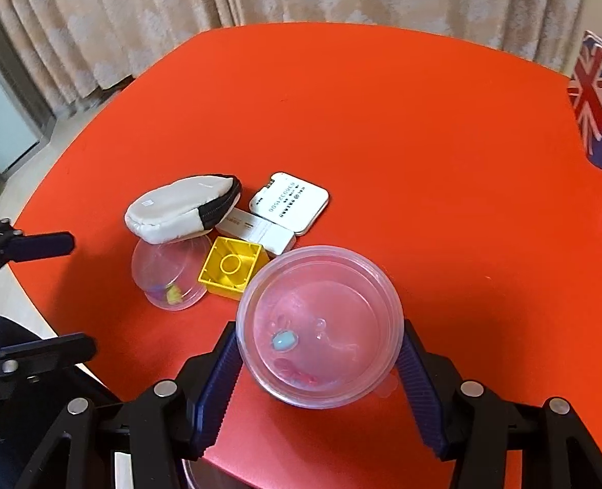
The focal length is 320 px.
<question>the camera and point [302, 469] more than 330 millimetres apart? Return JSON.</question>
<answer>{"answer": false}</answer>
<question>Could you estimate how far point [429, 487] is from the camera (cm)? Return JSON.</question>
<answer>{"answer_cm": 11.6}</answer>
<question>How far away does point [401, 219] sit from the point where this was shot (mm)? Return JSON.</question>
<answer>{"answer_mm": 200}</answer>
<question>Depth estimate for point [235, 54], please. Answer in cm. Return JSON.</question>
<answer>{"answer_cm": 38.3}</answer>
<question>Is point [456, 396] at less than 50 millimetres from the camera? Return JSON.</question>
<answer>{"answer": false}</answer>
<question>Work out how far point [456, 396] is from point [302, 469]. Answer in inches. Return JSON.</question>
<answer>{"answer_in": 4.2}</answer>
